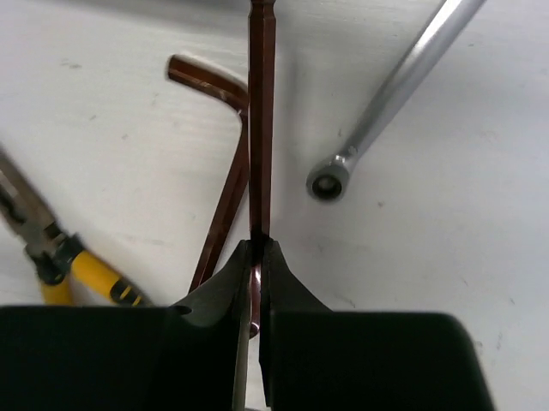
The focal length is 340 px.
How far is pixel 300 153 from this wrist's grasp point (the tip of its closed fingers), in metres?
0.05

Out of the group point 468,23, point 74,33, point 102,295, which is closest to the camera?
point 468,23

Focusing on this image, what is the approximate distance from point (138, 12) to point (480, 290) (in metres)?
0.21

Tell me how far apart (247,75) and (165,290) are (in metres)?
0.14

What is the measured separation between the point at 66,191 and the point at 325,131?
144 mm

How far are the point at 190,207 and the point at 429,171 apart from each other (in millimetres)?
119

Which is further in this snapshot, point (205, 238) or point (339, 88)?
point (205, 238)

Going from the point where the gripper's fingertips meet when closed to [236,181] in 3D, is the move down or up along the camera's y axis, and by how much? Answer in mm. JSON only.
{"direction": "up", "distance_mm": 31}

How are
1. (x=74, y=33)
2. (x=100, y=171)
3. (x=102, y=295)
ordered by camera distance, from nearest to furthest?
(x=74, y=33), (x=100, y=171), (x=102, y=295)

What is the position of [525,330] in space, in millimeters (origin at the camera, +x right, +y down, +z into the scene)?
(145, 69, 192)

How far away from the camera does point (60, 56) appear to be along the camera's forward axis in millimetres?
145

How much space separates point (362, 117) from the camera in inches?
5.55

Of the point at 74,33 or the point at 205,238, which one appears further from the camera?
the point at 205,238

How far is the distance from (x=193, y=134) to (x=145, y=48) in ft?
0.13

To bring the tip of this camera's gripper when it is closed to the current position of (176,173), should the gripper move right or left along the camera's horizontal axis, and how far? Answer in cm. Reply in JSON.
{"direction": "left", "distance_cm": 4.3}

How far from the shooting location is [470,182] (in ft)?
0.49

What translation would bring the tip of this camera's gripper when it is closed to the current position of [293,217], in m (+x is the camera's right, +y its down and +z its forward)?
(0.016, -0.013, 0.023)

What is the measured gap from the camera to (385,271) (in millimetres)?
183

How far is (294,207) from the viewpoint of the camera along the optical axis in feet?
0.56

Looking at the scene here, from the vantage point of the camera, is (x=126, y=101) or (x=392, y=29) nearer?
(x=392, y=29)

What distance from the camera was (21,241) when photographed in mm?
209

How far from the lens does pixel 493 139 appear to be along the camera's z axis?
0.14m

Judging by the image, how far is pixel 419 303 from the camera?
0.19m

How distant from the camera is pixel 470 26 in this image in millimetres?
120

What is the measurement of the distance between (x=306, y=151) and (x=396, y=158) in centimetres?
4.0

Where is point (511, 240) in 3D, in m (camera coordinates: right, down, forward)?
(0.116, 0.015, 0.163)

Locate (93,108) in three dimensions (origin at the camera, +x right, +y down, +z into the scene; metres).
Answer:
(-0.085, -0.048, 0.156)
